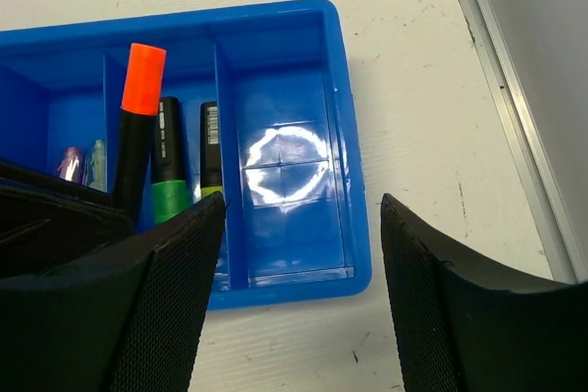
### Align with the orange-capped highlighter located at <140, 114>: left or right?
left

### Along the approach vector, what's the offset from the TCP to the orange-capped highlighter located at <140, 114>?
5.2 cm

